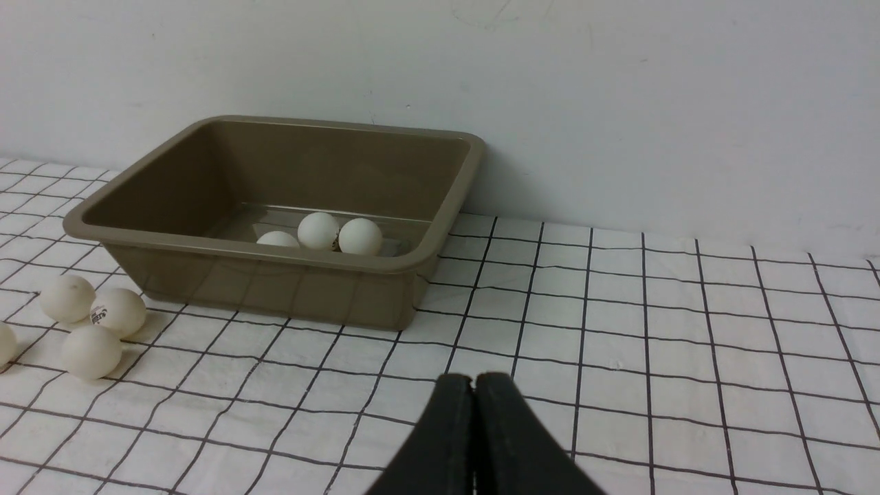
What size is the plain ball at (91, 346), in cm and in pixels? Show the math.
Actual size ≈ 3.9 cm
Endpoints: (91, 325), (91, 379)
Apparent size = 379 − 325 = 54 px
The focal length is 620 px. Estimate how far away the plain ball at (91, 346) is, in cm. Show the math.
Distance from the camera = focal length × actual size / apparent size = 620 × 3.9 / 54 = 44.8 cm
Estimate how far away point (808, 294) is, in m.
0.527
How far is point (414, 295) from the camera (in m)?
0.491
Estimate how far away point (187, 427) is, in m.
0.429
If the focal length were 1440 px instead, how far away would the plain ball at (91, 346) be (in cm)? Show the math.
Distance from the camera = focal length × actual size / apparent size = 1440 × 3.9 / 54 = 104.0 cm
